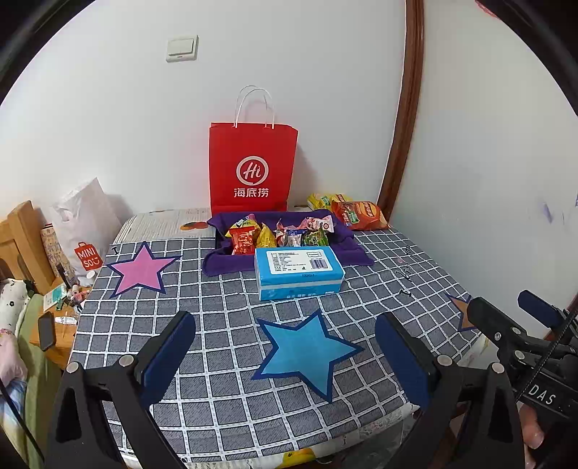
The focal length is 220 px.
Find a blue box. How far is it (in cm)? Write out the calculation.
Position in the image: (306, 271)
Endpoints: (255, 274), (343, 268)
Size in pixels = sqrt((343 - 255)^2 + (274 - 268)^2) = 88 px
True size ≈ 15.9 cm
Distance from the camera = focal length * true size / size in pixels = 220 * 15.9 / 88 = 39.8 cm
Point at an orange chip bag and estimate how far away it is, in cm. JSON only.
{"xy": [358, 215], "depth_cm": 64.7}
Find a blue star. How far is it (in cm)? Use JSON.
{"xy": [303, 350], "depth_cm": 30.8}
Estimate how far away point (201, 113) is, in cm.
51.6
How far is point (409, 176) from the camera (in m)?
0.750
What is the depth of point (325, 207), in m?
0.684
